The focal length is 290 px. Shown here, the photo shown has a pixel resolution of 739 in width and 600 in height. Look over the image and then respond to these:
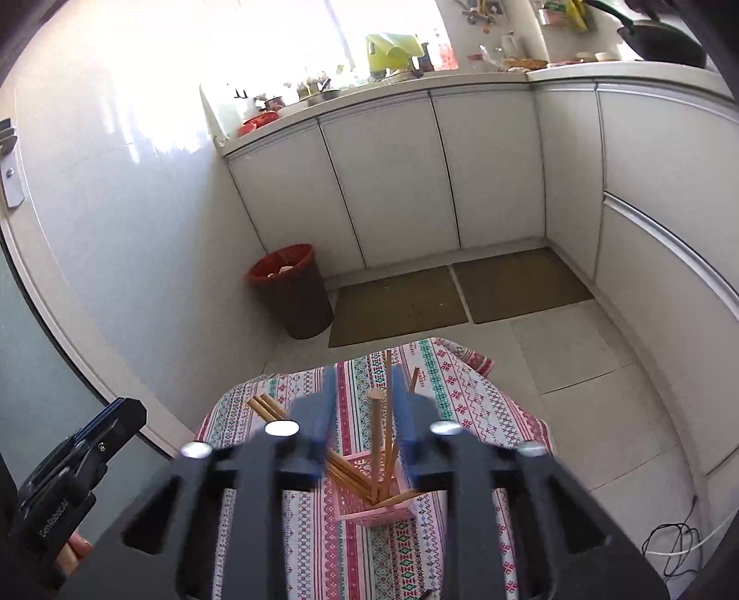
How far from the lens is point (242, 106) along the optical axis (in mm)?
1064

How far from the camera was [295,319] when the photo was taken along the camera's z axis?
1.030 m

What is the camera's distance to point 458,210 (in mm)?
1014

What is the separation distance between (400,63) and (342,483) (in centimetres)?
146.2

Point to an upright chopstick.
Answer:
(377, 429)

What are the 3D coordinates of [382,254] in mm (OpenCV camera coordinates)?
(71, -208, 1156)

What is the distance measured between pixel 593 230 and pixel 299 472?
98.7cm

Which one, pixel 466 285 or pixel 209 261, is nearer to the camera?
pixel 209 261

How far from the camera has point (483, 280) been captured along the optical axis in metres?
1.051

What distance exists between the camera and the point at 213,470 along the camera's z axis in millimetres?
64

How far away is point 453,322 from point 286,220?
74.6 cm

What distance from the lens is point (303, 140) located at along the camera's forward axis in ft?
2.889

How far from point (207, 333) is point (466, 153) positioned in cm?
104.9

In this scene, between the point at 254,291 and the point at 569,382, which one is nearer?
the point at 569,382

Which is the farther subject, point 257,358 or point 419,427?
point 257,358

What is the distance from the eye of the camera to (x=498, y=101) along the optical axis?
0.732 meters

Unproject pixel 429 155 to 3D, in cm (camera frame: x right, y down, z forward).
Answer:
(23.1, -52.9, 89.4)

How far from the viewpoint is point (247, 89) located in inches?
42.33

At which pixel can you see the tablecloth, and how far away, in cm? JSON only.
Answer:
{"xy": [462, 393], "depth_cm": 42.4}
